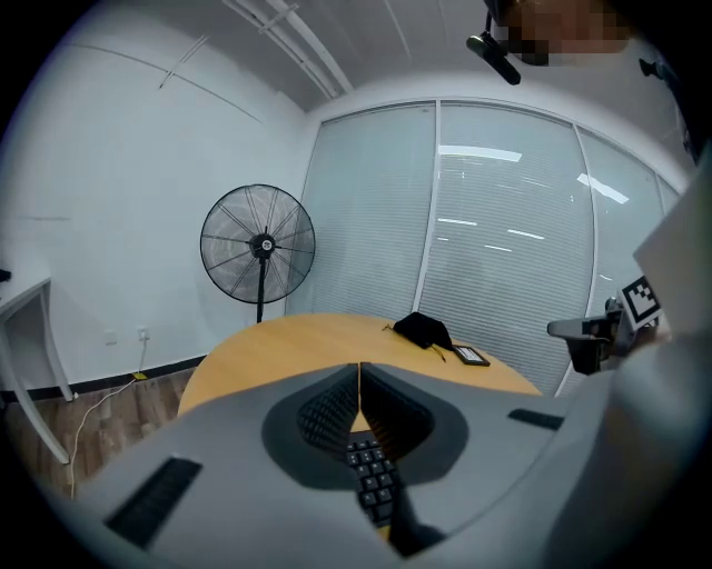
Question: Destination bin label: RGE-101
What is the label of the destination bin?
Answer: The destination bin is labelled RGE-101.

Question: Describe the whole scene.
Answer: A wide-angle view looks past a gray gripper toward a rounded, light wood-coloured table with a black pouch and a small dark rectangular item on it, while black keys show between the gripper's jaws. Behind the table are a black standing fan, a white wall and glass panels with blinds. Part of another device with a black-and-white square marker is visible on the right.

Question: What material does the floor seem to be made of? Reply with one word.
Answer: Wood

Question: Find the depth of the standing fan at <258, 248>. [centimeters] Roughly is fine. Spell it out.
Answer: Ninety-six centimetres

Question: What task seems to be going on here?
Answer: A gripper seems to be handling or reaching for a black keypad-like object at the table.

